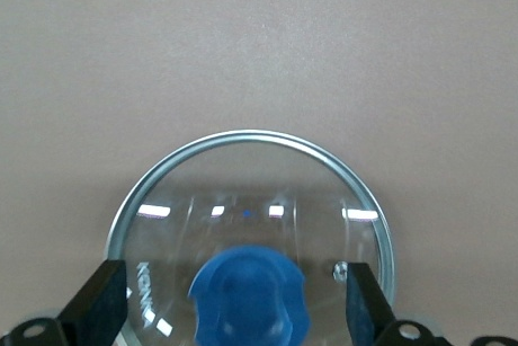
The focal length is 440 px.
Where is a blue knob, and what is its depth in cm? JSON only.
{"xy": [247, 302], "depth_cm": 23.0}
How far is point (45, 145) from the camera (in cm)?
25.9
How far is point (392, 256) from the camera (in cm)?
26.2
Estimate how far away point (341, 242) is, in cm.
26.2
